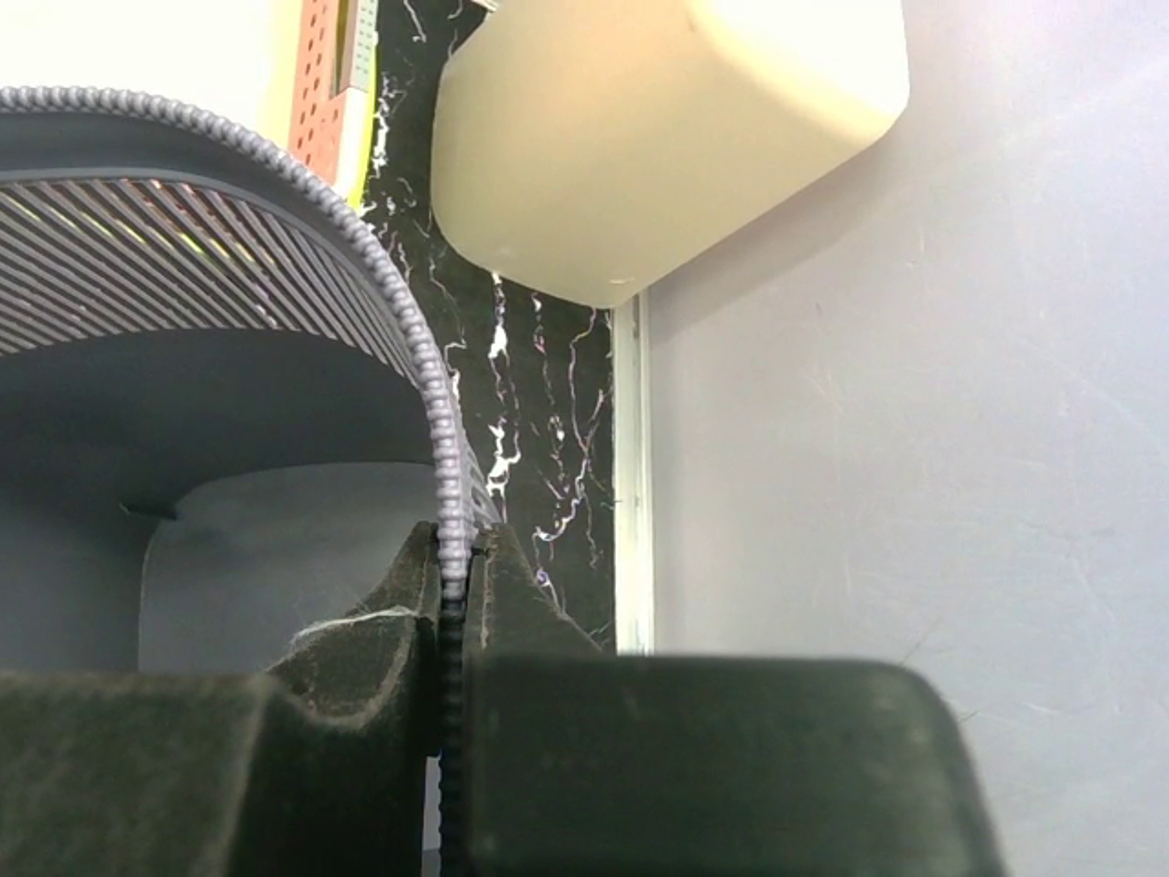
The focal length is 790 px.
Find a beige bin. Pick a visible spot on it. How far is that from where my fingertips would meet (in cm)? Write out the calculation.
Where the fingertips would meet: at (463, 540), depth ≈ 14.9 cm
Beige bin: at (642, 117), depth ≈ 45.1 cm
Ahead = object depth - fingertip depth = 45.1 - 14.9 = 30.2 cm
Right of the fingertips ≈ 8.6 cm
Down from the fingertips ≈ -20.5 cm
Straight-line distance = sqrt(ahead^2 + right^2 + down^2) = sqrt(30.2^2 + 8.6^2 + (-20.5)^2) = 37.5 cm
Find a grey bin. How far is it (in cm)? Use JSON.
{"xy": [97, 443], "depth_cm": 26.5}
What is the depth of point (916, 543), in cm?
47.8
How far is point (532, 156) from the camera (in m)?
0.507
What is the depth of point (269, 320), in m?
0.207
